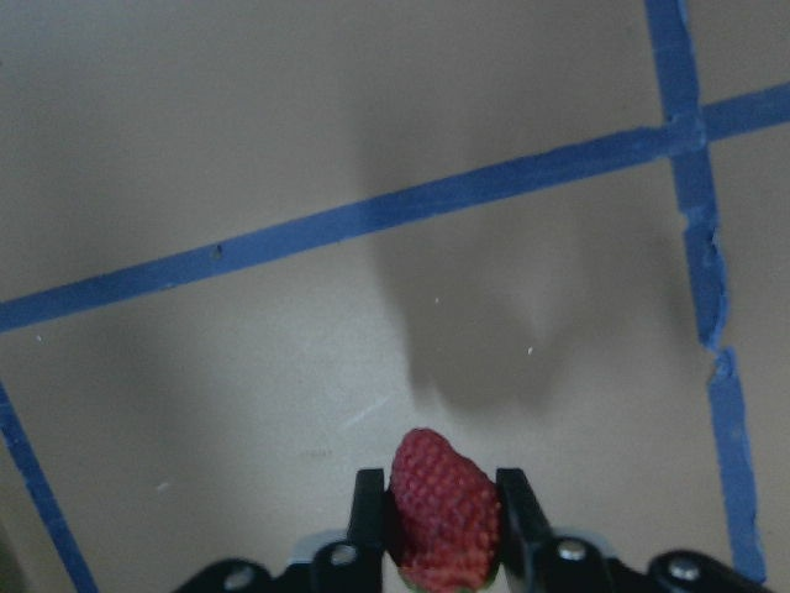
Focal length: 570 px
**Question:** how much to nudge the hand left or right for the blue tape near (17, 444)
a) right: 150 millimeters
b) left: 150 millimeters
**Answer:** b) left: 150 millimeters

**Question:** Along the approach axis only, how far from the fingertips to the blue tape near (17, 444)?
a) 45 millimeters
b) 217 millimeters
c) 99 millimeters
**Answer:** a) 45 millimeters

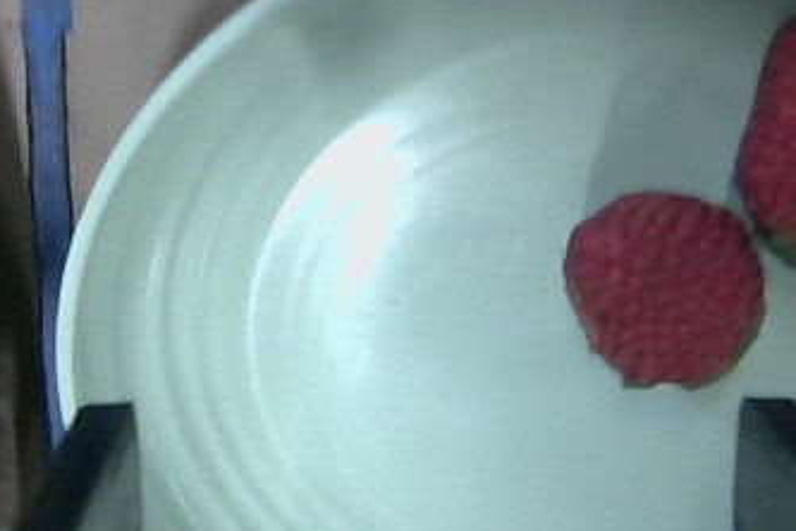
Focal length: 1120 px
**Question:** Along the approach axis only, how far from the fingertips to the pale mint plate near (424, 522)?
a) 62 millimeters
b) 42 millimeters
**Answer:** a) 62 millimeters

